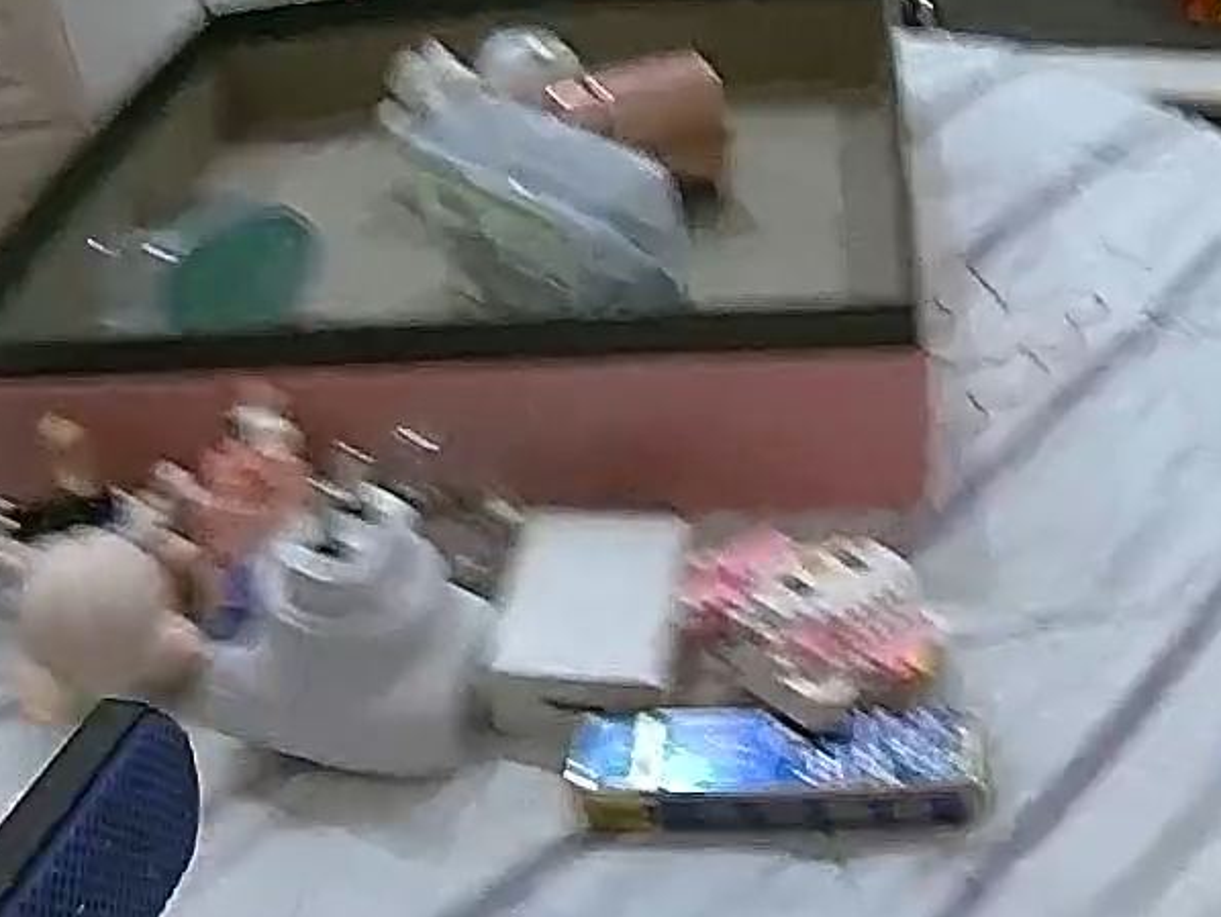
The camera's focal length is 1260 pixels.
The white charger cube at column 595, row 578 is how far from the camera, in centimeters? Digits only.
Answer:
27.1
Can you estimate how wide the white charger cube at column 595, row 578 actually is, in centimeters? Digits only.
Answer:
3.9
